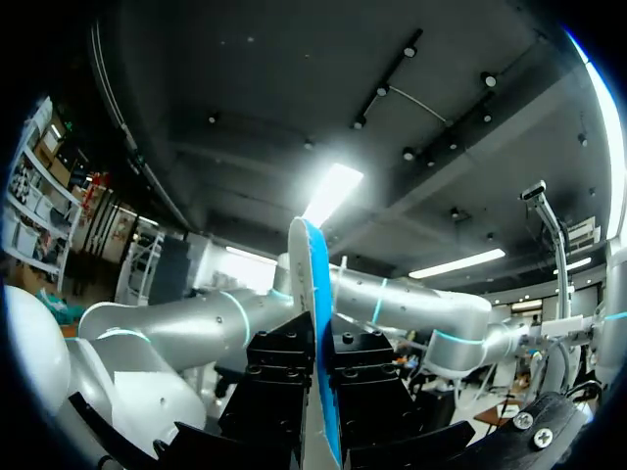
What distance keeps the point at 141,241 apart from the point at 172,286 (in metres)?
3.380

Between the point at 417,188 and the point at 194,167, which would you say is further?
the point at 194,167

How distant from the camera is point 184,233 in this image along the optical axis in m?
4.684

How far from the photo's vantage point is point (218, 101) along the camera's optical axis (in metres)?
1.672

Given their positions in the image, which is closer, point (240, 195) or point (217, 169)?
point (217, 169)

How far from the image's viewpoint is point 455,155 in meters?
1.414

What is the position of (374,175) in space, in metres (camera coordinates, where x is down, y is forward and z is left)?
(-0.779, 2.338, -0.662)

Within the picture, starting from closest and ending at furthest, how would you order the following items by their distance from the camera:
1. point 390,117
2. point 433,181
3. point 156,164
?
point 390,117
point 433,181
point 156,164

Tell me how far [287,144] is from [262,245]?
287.8 centimetres

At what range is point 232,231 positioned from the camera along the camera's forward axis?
4.534 m

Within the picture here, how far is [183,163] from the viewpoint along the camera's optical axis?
2648mm

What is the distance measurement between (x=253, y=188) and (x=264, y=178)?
1.196 ft

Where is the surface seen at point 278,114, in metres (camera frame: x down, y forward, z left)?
(-1.299, 1.809, 0.416)

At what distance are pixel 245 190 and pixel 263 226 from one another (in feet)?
3.812

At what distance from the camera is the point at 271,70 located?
1.333 m

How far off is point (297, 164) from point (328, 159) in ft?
1.374

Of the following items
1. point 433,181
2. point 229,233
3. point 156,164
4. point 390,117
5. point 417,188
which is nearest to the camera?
point 390,117

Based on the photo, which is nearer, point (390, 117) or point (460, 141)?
point (460, 141)

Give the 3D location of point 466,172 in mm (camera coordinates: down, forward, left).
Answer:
(-750, 1770, -1623)

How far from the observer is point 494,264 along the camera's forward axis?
11.030 feet

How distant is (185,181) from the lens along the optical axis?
10.144 feet

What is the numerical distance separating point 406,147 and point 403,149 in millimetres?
44

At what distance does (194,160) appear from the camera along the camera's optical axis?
8.440ft
